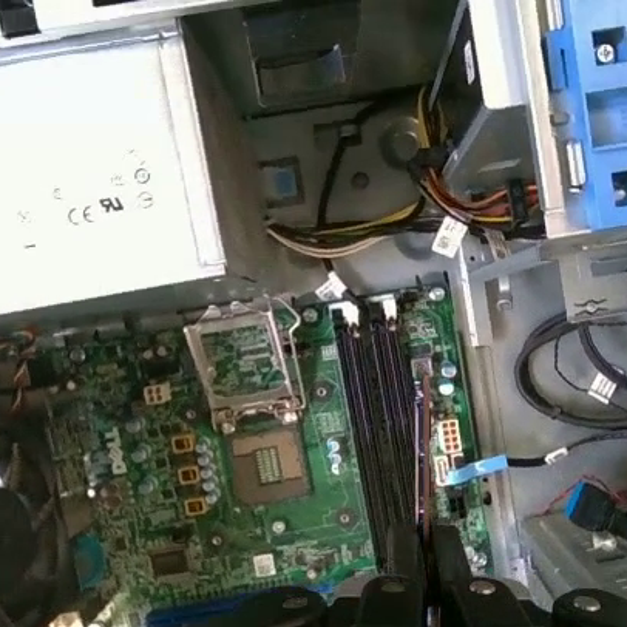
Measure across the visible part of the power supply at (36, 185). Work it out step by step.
Physical span: about 7.9 cm
Opposite edges: (13, 53), (57, 302)
Apparent span = sqrt((57 - 13)^2 + (302 - 53)^2) = 253 px
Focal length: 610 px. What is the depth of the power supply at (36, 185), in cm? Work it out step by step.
Depth = focal length * physical span / apparent span = 610 * 7.9 / 253 = 19.0 cm
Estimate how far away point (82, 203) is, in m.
0.20
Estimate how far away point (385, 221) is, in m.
0.34
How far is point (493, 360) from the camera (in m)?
0.36
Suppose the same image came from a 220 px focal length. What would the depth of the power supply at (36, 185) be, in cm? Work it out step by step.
Depth = focal length * physical span / apparent span = 220 * 7.9 / 253 = 6.9 cm
